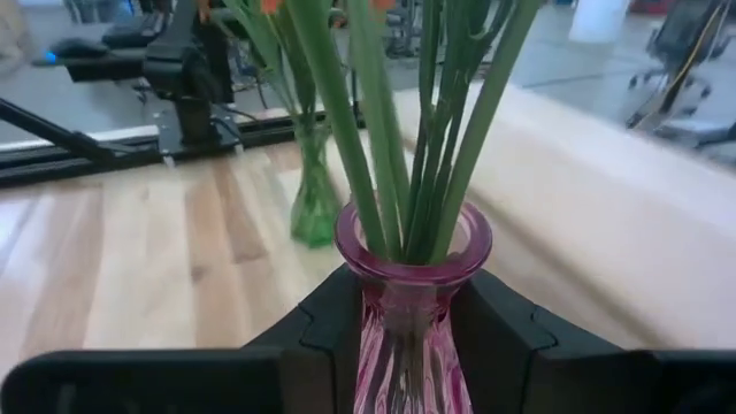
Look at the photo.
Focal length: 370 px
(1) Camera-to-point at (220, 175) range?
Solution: Approx. 561mm
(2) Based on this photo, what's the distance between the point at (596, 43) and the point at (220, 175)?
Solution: Approx. 5379mm
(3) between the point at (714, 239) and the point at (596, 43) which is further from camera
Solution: The point at (596, 43)
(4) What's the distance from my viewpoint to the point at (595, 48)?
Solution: Approx. 4449mm
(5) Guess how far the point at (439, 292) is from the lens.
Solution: Approx. 85mm
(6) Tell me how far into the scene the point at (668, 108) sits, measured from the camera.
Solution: Approx. 2895mm
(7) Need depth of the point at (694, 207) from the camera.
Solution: Approx. 233mm
